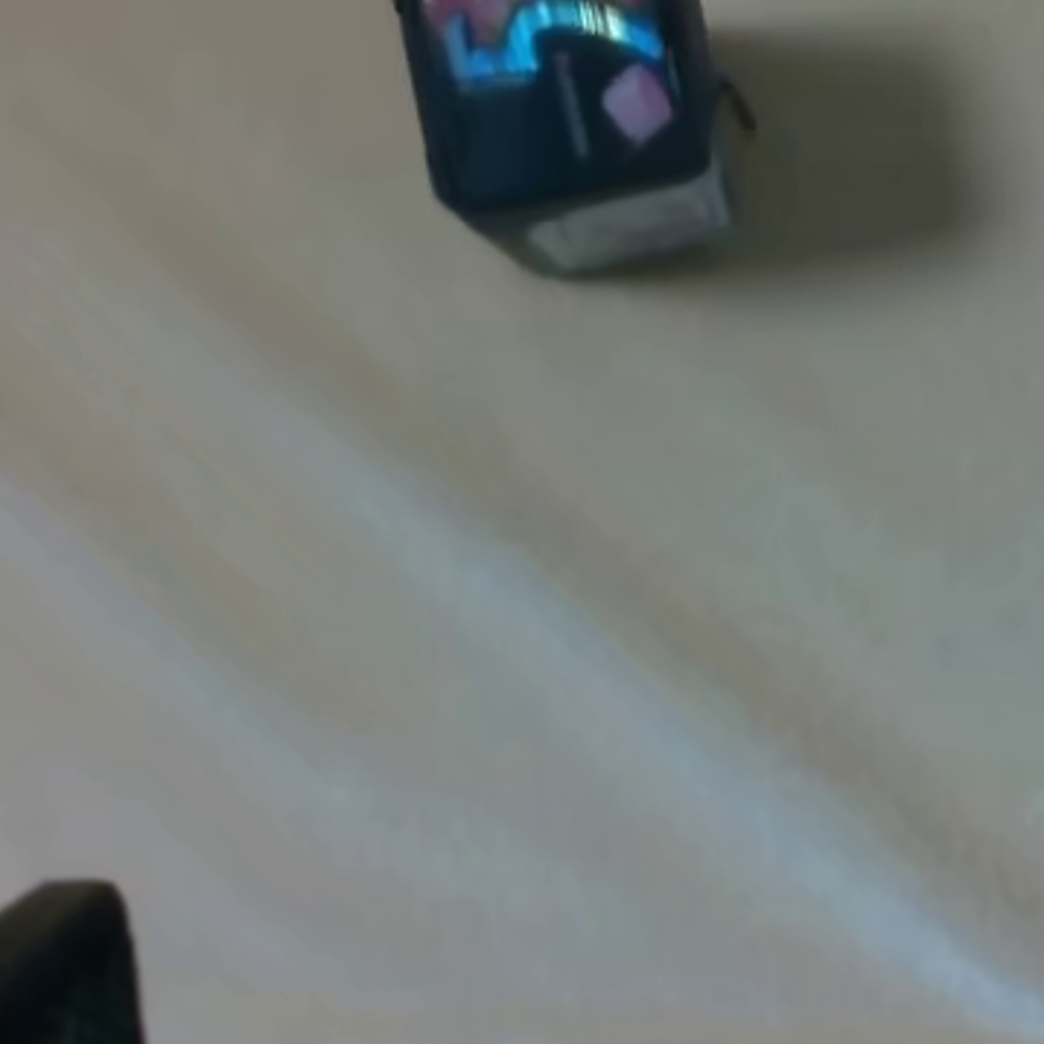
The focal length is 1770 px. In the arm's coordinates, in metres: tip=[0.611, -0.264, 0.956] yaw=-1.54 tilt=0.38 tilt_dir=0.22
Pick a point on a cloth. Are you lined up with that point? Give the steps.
Cloth: pixel (823, 736)
Spot straight below the gripper: (780, 677)
Error right in the picture: about 0.009 m
Error up in the picture: about -0.011 m
Picture right, in the arm's axes = (cos(yaw), sin(yaw)) = (cos(-1.54), sin(-1.54)) = (0.031, -1.000)
Picture up, in the arm's axes = (-sin(yaw), cos(yaw)) = (1.000, 0.031)
Move = error right * picture right + error up * picture up = 0.009 * (0.031, -1.000) + (-0.011) * (1.000, 0.031) = (-0.011, -0.009) m
Goal = tip + move = (0.611, -0.264) + (-0.011, -0.009) = (0.600, -0.273) m
Distance to move = sqrt((-0.011)^2 + (-0.009)^2) = 0.014 m
Lined up (within 0.02 m)? 0.014 < 0.02, so yes
